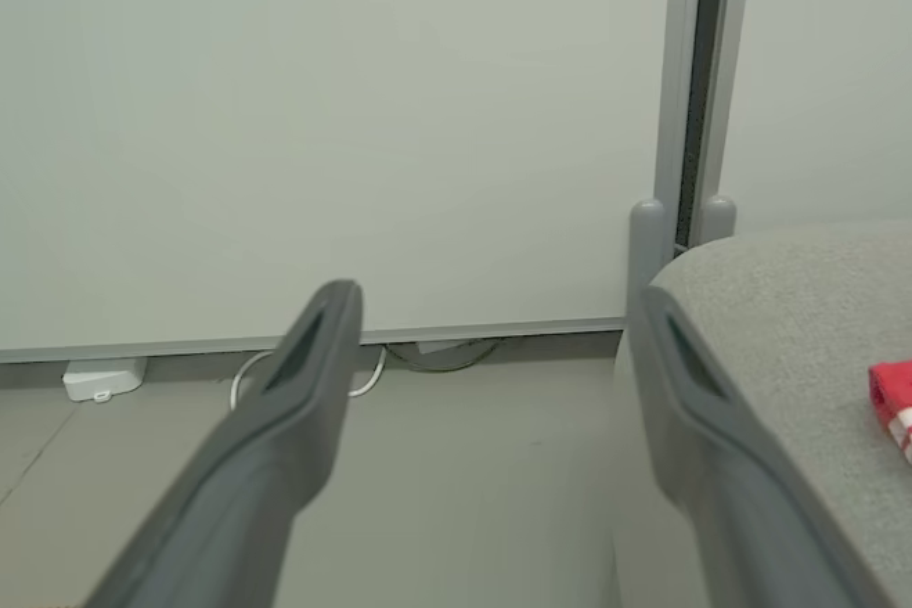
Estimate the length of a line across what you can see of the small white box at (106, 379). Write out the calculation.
Physical span ≈ 9.7 cm
Opposite edges: (64, 382), (141, 378)
Apparent span = sqrt((141 - 64)^2 + (382 - 378)^2) = 77 px
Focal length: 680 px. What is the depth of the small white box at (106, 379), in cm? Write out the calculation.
Distance from the camera = focal length * physical span / apparent span = 680 * 9.7 / 77 = 85.7 cm
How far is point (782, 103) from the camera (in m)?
0.713
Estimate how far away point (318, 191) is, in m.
0.752
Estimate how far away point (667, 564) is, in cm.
34.2
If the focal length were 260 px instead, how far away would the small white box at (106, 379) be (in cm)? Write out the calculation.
Distance from the camera = focal length * physical span / apparent span = 260 * 9.7 / 77 = 32.8 cm
